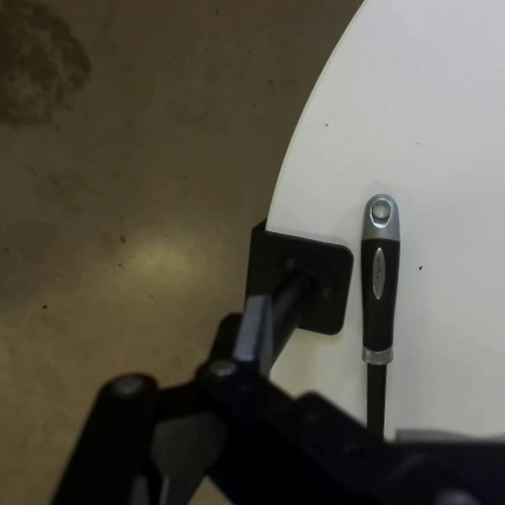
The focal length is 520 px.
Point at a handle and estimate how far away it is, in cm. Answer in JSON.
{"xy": [381, 212], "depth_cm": 39.3}
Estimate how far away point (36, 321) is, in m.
1.402
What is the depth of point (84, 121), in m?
1.240
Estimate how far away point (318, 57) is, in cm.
109.7
